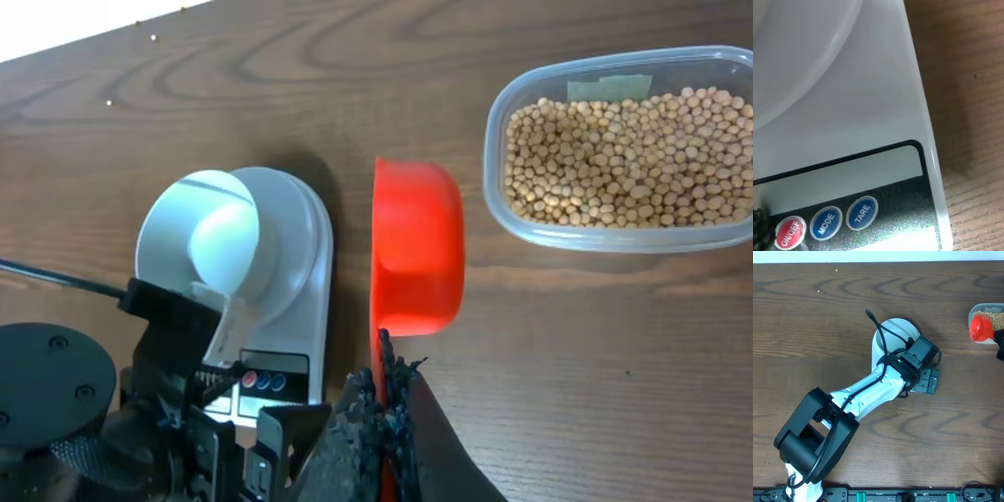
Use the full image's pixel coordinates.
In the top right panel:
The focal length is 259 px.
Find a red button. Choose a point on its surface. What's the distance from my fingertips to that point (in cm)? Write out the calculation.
Where the fingertips would meet: pixel (892, 230), depth: about 9.5 cm
Red button: pixel (791, 231), depth: about 9.8 cm
Forward = object depth - fingertip depth = 9.8 - 9.5 = 0.3 cm
Right of the fingertips: about -3.9 cm
Down from the fingertips: about 0.2 cm
Straight-line distance = sqrt(forward^2 + right^2 + down^2) = sqrt(0.3^2 + (-3.9)^2 + 0.2^2) = 3.9 cm
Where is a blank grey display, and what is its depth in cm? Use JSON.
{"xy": [838, 175], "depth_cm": 9.6}
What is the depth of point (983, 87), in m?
0.12
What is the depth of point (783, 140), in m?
0.09
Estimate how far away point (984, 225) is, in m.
0.13
